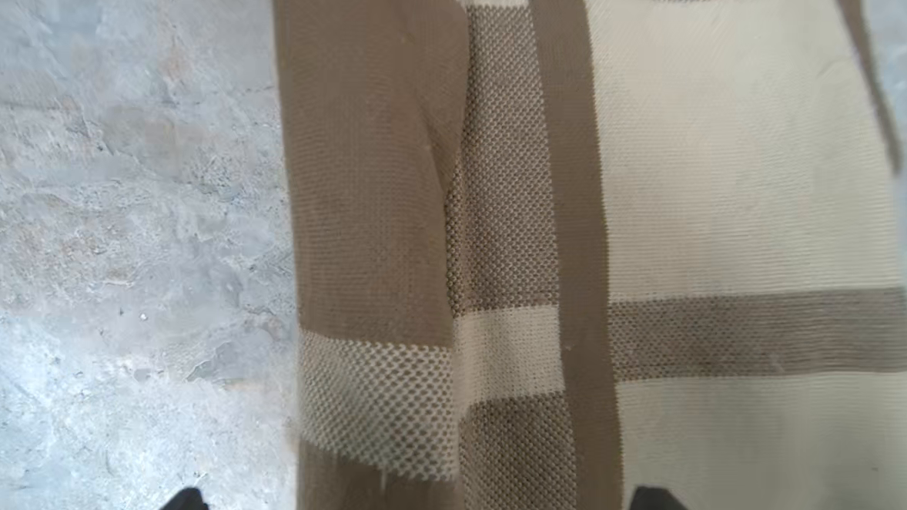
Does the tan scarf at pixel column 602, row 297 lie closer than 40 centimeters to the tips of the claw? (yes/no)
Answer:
yes
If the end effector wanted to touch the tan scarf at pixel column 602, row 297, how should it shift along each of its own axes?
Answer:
right: 7.4 centimeters, down: 4.7 centimeters and forward: 12.0 centimeters
